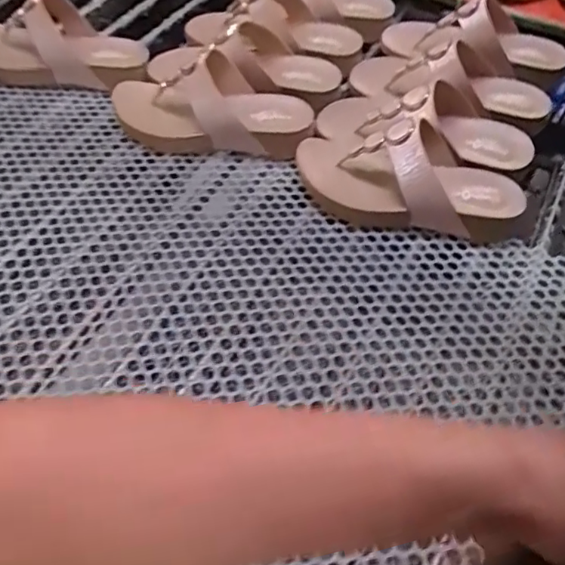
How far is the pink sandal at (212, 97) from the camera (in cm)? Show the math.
Edge pixels: (111, 100), (314, 111)
Real span ~ 22.9 cm
Span in the image = sqrt((314 - 111)**2 + (111 - 100)**2) = 203 px
Focal length ~ 540 px
Depth = focal length * real span / span in the image = 540 * 22.9 / 203 = 60.9 cm
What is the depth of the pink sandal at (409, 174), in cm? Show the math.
Edge pixels: (297, 163), (525, 195)
Real span ~ 23.4 cm
Span in the image = sqrt((525 - 297)**2 + (195 - 163)**2) = 230 px
Depth = focal length * real span / span in the image = 540 * 23.4 / 230 = 54.9 cm
